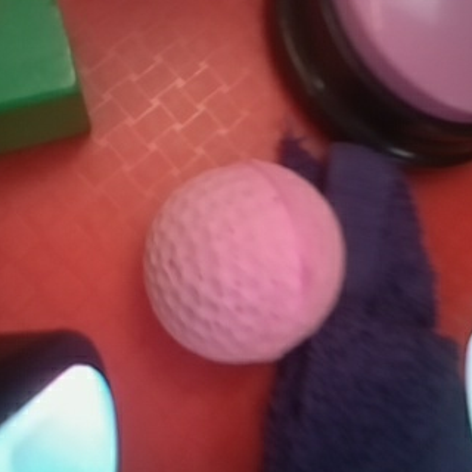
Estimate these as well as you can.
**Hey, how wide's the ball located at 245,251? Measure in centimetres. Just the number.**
4.1

